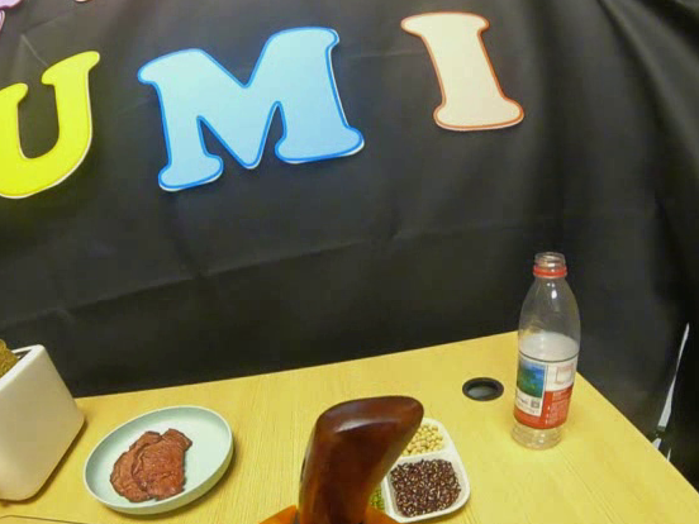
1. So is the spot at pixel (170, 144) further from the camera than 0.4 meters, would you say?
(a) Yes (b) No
a
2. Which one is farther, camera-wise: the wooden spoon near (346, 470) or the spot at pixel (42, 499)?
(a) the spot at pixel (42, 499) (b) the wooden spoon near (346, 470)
a
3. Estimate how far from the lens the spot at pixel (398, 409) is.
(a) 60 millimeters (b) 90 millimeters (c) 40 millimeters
b
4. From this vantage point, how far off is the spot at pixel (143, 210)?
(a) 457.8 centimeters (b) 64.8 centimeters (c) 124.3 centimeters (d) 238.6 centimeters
b
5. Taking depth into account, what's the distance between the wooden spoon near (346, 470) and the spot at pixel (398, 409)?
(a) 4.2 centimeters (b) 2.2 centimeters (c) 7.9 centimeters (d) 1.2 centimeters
b
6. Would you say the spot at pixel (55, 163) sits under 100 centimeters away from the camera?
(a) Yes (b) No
a
